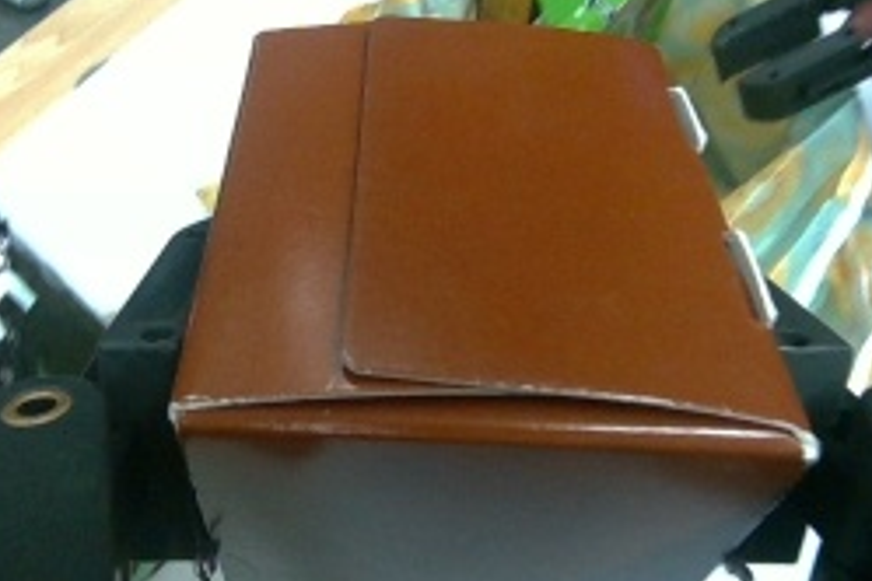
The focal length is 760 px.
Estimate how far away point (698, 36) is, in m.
0.330
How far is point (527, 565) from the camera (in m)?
0.080
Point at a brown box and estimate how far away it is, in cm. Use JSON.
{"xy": [488, 411], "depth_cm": 6.6}
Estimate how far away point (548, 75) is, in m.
0.100
